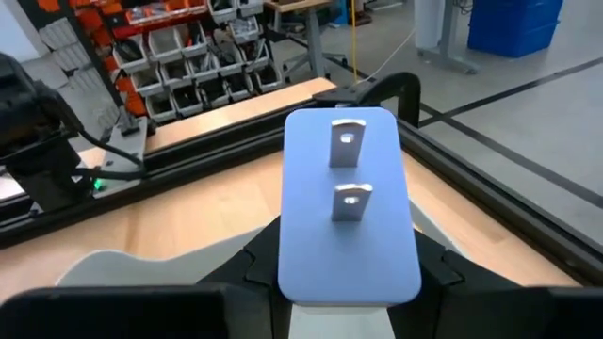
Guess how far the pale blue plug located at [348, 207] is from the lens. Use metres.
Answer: 0.065m.
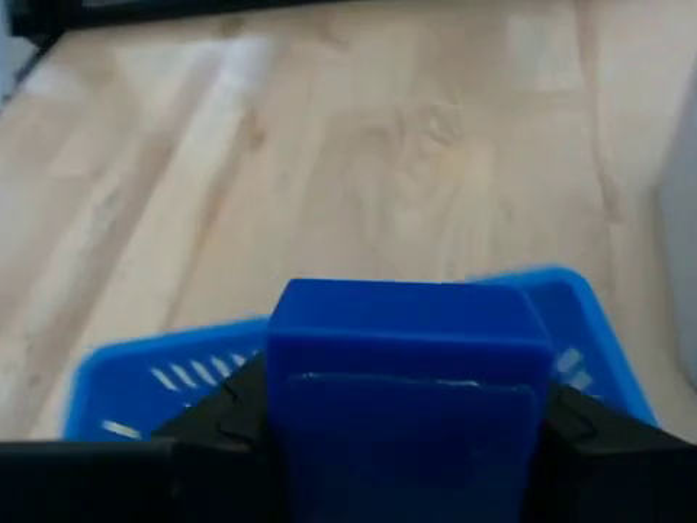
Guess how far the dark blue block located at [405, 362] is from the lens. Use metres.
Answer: 0.060m.
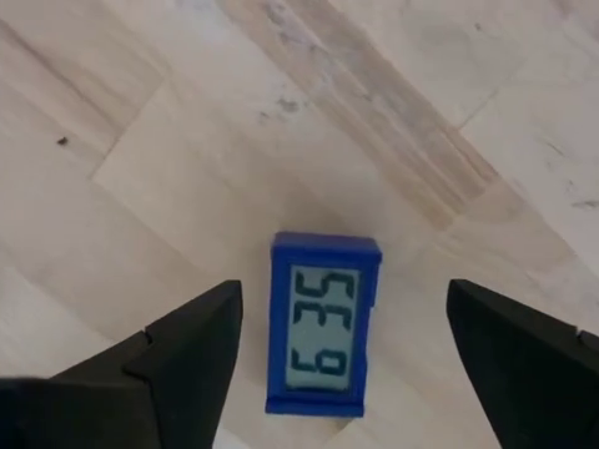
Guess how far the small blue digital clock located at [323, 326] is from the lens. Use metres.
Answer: 0.133m.
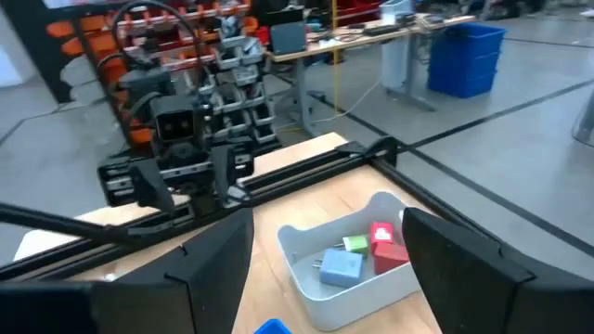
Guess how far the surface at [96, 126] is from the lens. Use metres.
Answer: 2.412m.
